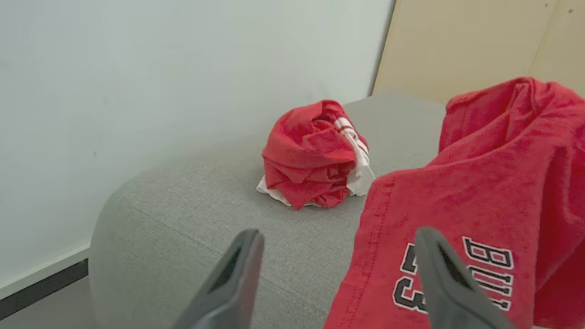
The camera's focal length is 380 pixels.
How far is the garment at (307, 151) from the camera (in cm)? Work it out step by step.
Real size ≈ 12.0 cm
Opposite edges: (296, 109), (323, 205)
Size in the image = √((323 - 296)² + (205 - 109)²) = 100 px
Depth = focal length · real size / size in the image = 380 · 12.0 / 100 = 45.6 cm
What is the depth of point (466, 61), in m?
1.49
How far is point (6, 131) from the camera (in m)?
0.53
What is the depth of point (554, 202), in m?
0.20
